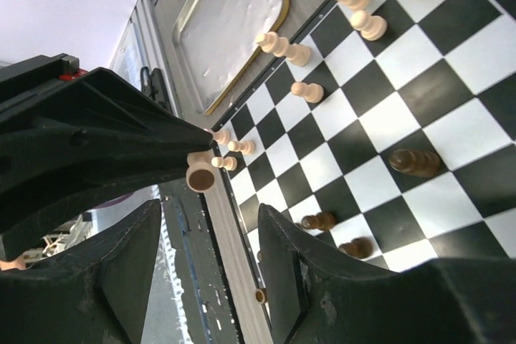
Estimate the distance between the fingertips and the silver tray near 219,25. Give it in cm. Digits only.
33.8
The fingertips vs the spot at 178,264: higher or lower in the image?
higher
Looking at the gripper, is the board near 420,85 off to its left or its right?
right
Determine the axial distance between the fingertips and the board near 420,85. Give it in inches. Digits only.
3.6
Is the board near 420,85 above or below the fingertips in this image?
above
